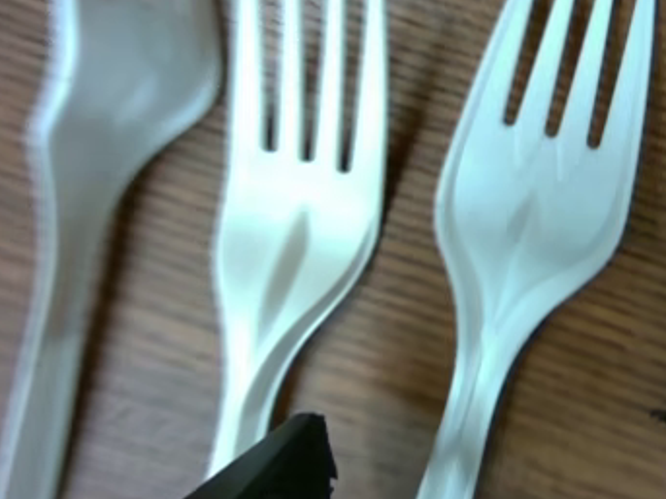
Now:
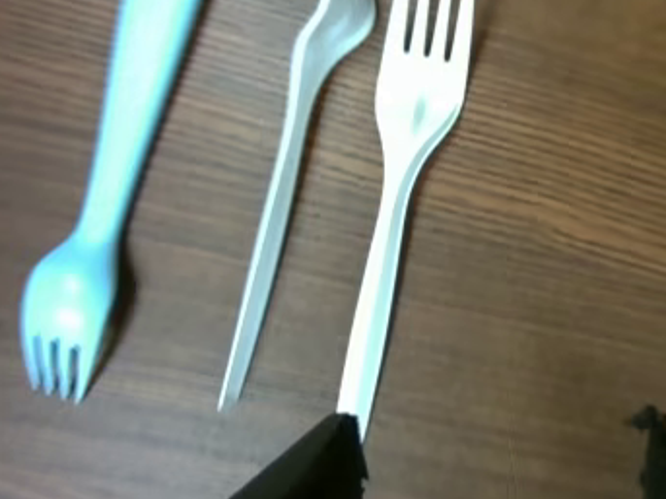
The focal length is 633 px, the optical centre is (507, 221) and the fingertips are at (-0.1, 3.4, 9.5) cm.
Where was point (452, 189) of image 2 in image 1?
[353, 385]
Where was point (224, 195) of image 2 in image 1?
out of view
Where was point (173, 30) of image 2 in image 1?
out of view
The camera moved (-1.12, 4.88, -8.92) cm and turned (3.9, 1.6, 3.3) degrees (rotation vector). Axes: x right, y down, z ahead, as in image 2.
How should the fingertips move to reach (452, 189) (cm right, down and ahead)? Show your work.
In image 1: (353, 385)
Lens distortion: small
Corrected for the turn = (353, 385) rotated by (-3.9, -1.6, -3.3) degrees = (342, 443)
Parallax in y = 443 − 189 = 254 px
Pixels from centre = 443 − 221 = 222 px
Depth = (focal length × move down − pixels from centre × move ahead) ÷ parallax = (633 × 4.88 − 222 × (-8.92)) ÷ 254 = (3089.04 − (-1980.24)) ÷ 254 = 5069.28 ÷ 254 = 20.0 cm
Right of the camera = (x − centre x) × depth ÷ focal length = (452 − 507) × 20.0 ÷ 633 = -1.7 cm
Down from the camera = (y − centre y) × depth ÷ focal length = (189 − 221) × 20.0 ÷ 633 = -1.0 cm
From the fingertips = (right, down, depth) − fingertips = (-1.7, -1.0, 20.0) − (-0.1, 3.4, 9.5) = (-1.6, -4.4, 10.5) cm
Between the fingers? no
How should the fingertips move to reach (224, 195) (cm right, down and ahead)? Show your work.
In image 1: out of view, so can't triangulate
Estimated depth ≈ 19.9 cm
Right of the camera = (x − centre x) × depth ÷ focal length = (224 − 507) × 19.9 ÷ 633 = -8.9 cm
Down from the camera = (y − centre y) × depth ÷ focal length = (195 − 221) × 19.9 ÷ 633 = -0.8 cm
From the fingertips = (right, down, depth) − fingertips = (-8.9, -0.8, 19.9) − (-0.1, 3.4, 9.5) = (-8.8, -4.2, 10.4) cm
Between the fingers? no
